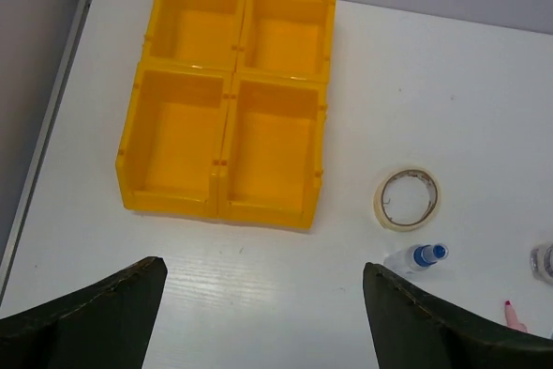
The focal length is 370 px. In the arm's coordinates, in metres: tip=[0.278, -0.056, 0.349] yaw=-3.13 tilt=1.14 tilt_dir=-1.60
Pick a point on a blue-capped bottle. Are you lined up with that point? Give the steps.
Blue-capped bottle: pixel (411, 261)
Going straight down, the gripper lands at: (251, 308)
Error right in the image ≈ 0.179 m
Error up in the image ≈ 0.049 m
Image right, in the arm's axes = (cos(yaw), sin(yaw)) = (cos(-3.13), sin(-3.13)) = (-1.000, -0.012)
Image up, in the arm's axes = (-sin(yaw), cos(yaw)) = (0.012, -1.000)
Move = error right × image right + error up × image up = 0.179 × (-1.000, -0.012) + 0.049 × (0.012, -1.000) = (-0.178, -0.051) m
Target = tip + move = (0.278, -0.056) + (-0.178, -0.051) = (0.100, -0.107) m
Length of the move = √((-0.178)² + (-0.051)²) = 0.185 m
Lined up (within 0.02 m)? 0.185 ≥ 0.02, so no
